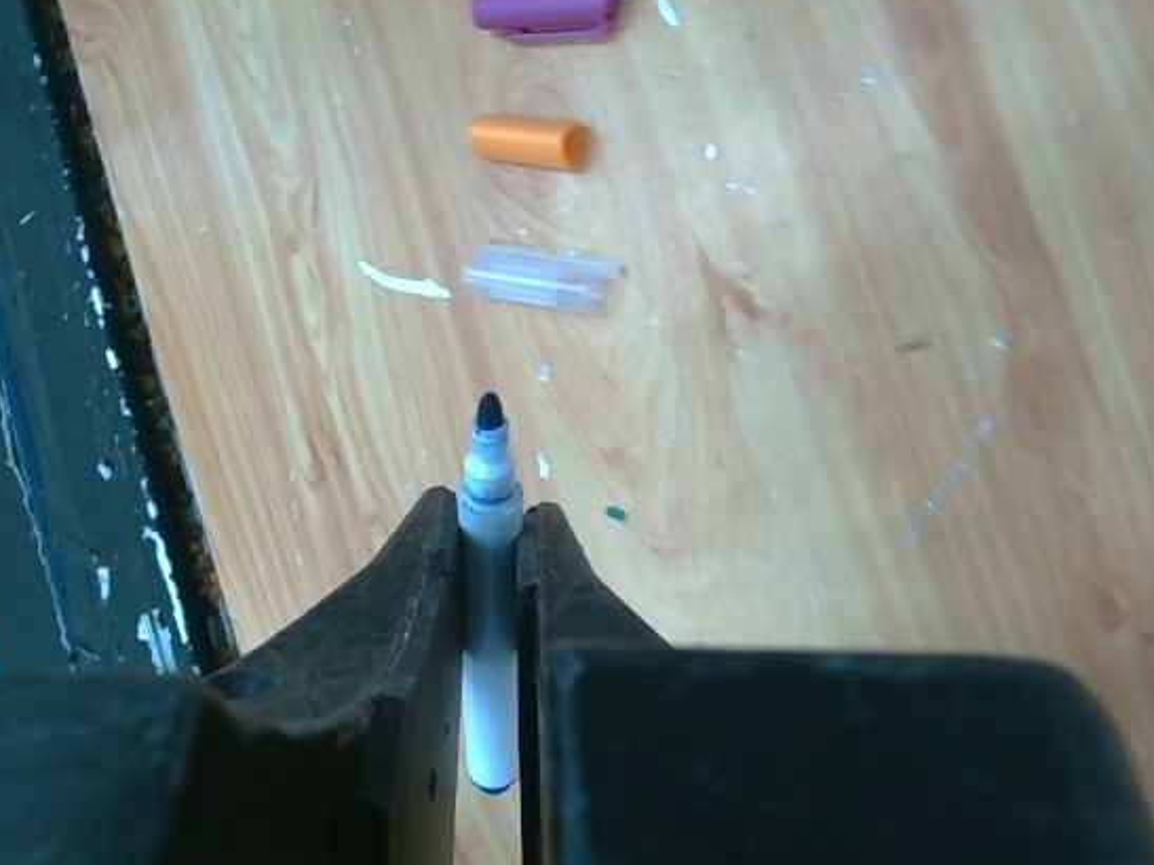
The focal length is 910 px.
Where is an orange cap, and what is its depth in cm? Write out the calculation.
Pixel: (524, 140)
Opposite edges: (472, 135), (585, 148)
Size in pixels = sqrt((585 - 472)^2 + (148 - 135)^2) = 114 px
Actual size ≈ 3.2 cm
Distance from the camera = focal length * actual size / size in pixels = 910 * 3.2 / 114 = 25.5 cm
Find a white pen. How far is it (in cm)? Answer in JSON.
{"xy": [486, 488], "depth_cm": 11.8}
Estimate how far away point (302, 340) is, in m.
0.30
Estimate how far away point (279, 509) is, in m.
0.30
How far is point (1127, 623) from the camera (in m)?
0.20
